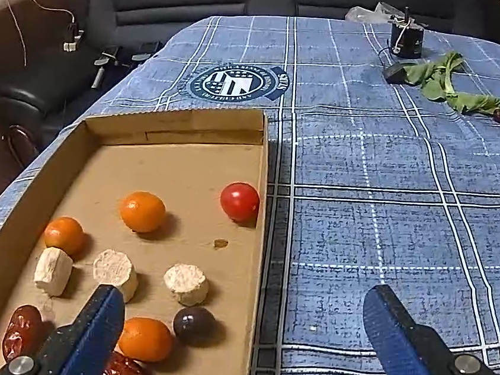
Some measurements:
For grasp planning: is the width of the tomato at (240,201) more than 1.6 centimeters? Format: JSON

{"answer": true}

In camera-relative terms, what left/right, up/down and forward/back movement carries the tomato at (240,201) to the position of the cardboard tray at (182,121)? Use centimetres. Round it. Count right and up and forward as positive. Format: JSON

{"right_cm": -6, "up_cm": 8, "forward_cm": 9}

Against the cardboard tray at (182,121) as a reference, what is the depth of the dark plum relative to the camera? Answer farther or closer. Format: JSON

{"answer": "closer"}

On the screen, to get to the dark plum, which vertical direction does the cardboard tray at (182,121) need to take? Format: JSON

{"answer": "down"}

